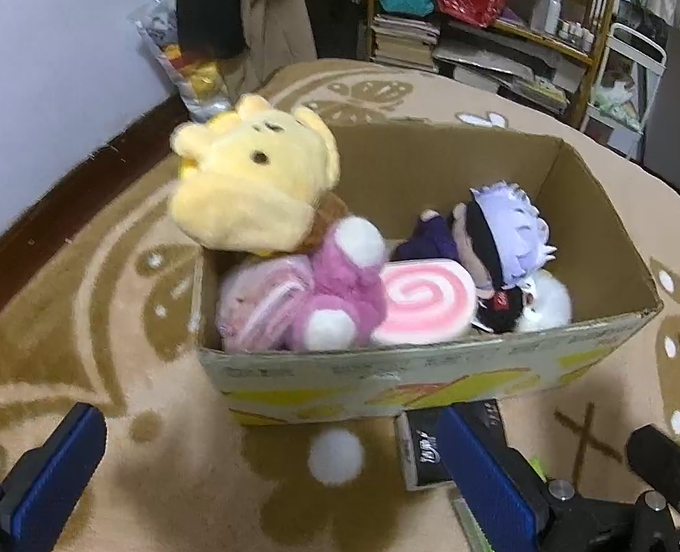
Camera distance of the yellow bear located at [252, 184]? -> 13.9 cm
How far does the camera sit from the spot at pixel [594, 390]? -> 24.8 cm
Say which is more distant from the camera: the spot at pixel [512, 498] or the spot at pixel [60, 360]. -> The spot at pixel [60, 360]
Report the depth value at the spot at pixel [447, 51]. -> 99.4 cm
